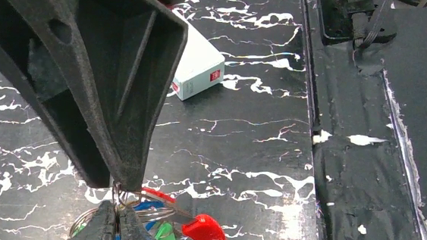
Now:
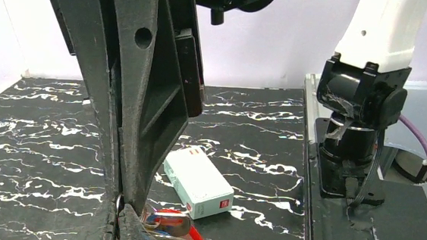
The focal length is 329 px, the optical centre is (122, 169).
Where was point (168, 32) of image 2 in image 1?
moved
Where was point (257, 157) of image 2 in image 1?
[245, 10]
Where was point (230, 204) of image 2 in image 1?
[222, 74]
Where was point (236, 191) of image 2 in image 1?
[226, 57]
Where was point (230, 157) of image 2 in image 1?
[214, 16]
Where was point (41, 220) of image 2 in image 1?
[15, 136]
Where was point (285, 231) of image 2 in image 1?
[286, 93]
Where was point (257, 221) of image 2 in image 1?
[254, 88]
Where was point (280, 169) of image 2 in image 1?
[273, 19]
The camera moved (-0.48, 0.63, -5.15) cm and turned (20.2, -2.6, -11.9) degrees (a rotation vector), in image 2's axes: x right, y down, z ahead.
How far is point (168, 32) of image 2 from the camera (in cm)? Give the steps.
Match in image 1: it moved, so can't triangulate
Estimated depth ≈ 16.1 cm
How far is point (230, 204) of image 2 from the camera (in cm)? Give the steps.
Match in image 1: (222, 74)
Lens distortion: small
With the camera's turn undone = (222, 74) rotated by (-20.2, 2.6, 11.9) degrees = (241, 215)
Shift in x = 241 − 230 = 11 px
Pixels from centre = 241 − 122 = 119 px
Depth = (focal length × move right − pixels from centre × move ahead) ÷ shift = (329 × (-0.48) − 119 × (-5.15)) ÷ 11 = (-157.92 − (-612.85)) ÷ 11 = 454.93 ÷ 11 = 41.4 cm
